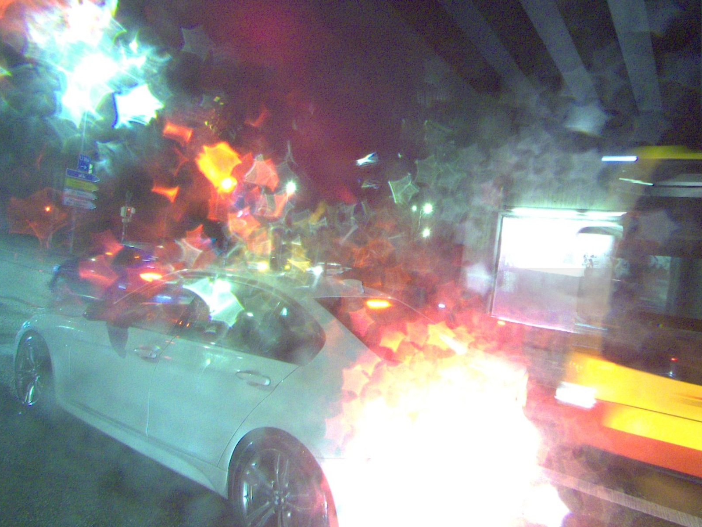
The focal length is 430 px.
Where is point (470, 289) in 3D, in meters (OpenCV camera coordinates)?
(2.60, 0.54, 9.31)

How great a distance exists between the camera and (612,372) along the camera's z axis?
12.0 ft

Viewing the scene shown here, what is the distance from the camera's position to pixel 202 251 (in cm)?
5685

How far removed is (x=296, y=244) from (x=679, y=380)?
229ft

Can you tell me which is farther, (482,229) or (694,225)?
(482,229)

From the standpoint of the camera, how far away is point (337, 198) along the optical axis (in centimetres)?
2877

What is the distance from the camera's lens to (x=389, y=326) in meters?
2.87

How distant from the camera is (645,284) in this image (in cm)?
352

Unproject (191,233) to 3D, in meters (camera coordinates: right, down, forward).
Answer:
(-19.08, -3.44, 53.10)

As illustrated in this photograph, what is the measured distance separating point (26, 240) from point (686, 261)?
167ft

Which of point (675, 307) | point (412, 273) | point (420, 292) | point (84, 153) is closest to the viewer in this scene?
point (675, 307)

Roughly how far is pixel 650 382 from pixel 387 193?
116ft

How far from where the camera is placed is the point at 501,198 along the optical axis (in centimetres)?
1087

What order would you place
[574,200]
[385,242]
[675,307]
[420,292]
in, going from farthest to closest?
[385,242]
[420,292]
[574,200]
[675,307]

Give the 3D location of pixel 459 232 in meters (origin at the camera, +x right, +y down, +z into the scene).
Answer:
(4.48, -1.23, 17.68)

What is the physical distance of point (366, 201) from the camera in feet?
98.0

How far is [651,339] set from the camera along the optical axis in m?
3.50

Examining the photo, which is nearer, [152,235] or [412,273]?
[412,273]

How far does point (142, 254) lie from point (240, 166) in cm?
5584

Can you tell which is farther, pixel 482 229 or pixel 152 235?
pixel 152 235

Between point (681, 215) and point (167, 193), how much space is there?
43856 mm

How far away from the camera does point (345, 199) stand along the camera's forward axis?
3098cm

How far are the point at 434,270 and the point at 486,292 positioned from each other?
6.69 metres
